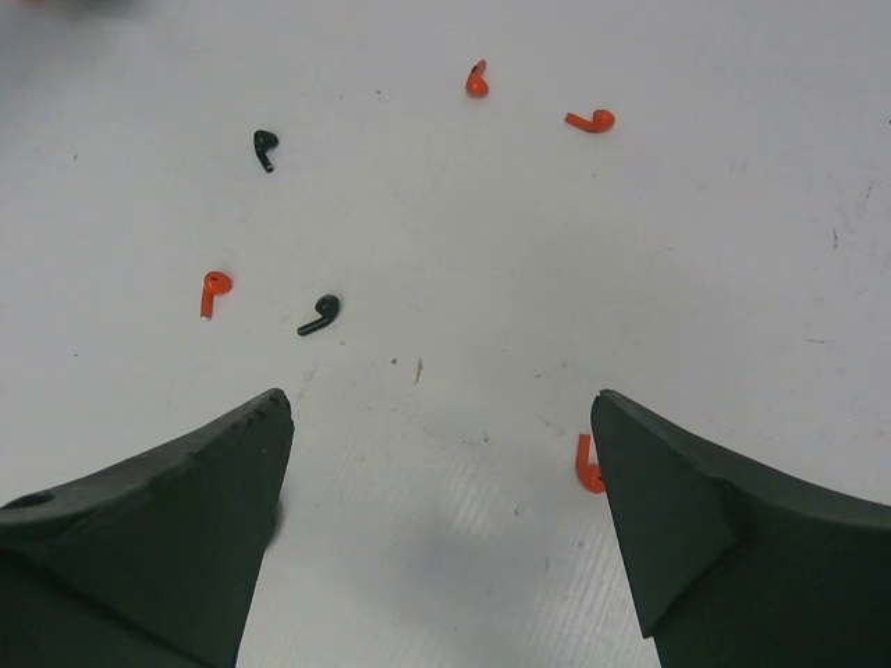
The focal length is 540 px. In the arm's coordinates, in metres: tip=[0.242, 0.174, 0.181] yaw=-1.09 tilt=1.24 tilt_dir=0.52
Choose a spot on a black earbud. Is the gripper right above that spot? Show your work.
Black earbud: at (329, 305)
Spot straight below the gripper: (477, 470)
Gap right in the image ≈ -0.090 m
Gap up in the image ≈ 0.100 m
Image right, in the arm's axes = (cos(yaw), sin(yaw)) = (cos(-1.09), sin(-1.09)) = (0.462, -0.887)
Image up, in the arm's axes = (-sin(yaw), cos(yaw)) = (0.887, 0.462)
Move = gap right × image right + gap up × image up = -0.090 × (0.462, -0.887) + 0.100 × (0.887, 0.462) = (0.047, 0.126) m
Target = tip + move = (0.242, 0.174) + (0.047, 0.126) = (0.289, 0.300) m
Distance to move = √(0.047² + 0.126²) = 0.134 m
Lined up (within 0.02 m)? 0.134 ≥ 0.02, so no
